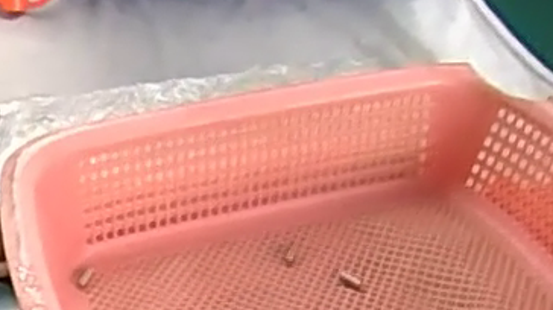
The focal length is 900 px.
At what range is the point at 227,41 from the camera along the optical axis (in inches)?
26.95

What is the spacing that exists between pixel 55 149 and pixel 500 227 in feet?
0.822

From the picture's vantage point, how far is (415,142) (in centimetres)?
53.2

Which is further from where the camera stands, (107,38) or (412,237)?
(107,38)

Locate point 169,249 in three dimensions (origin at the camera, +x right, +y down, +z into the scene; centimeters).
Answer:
(-5.7, 5.1, 48.0)

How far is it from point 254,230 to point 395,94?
0.353 feet

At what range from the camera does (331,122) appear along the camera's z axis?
0.508 meters

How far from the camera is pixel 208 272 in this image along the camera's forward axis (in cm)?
47.2

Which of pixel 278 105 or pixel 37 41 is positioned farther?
pixel 37 41

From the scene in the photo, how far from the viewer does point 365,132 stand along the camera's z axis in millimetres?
519

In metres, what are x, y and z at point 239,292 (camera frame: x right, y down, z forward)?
(-0.019, 0.071, 0.465)

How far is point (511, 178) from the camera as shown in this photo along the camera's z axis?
52.0cm

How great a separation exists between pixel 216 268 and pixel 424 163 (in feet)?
0.465

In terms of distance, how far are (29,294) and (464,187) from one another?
284 millimetres

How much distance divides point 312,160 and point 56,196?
14.7cm

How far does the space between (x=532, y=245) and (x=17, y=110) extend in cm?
29.7

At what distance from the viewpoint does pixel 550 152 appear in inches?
19.44

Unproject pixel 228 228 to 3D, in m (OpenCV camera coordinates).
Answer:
(-0.027, 0.041, 0.498)

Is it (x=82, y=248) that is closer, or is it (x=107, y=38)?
(x=82, y=248)

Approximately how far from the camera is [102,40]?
2.219ft

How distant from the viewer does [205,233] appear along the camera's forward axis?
0.493 m
